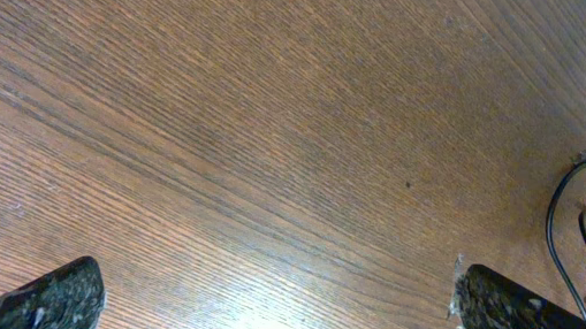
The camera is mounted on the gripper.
From the camera's point of view, how much farther is the spot at (x=431, y=238) than the spot at (x=225, y=315)? Use a full sentence.
Answer: The depth of the spot at (x=431, y=238) exceeds that of the spot at (x=225, y=315) by 3.2 cm.
Camera distance of the spot at (x=314, y=289)? Use a full sentence.
Answer: The distance between the lens and the spot at (x=314, y=289) is 21.4 cm.
Estimate how far from the lens the spot at (x=355, y=135) is. Use a full sentence.
Answer: From the viewpoint of this photo, the spot at (x=355, y=135) is 19.9 cm away.
